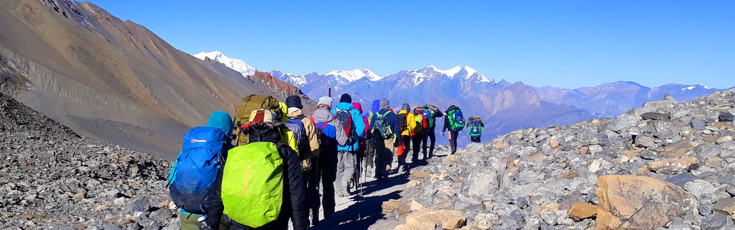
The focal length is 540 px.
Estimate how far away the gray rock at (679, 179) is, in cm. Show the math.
Edge pixels: (666, 181), (693, 180)
True size: about 30.6 cm
Size in the image = sqrt((693 - 666)^2 + (181 - 180)^2) = 27 px
Depth = focal length * true size / size in the image = 540 * 30.6 / 27 = 612.0 cm
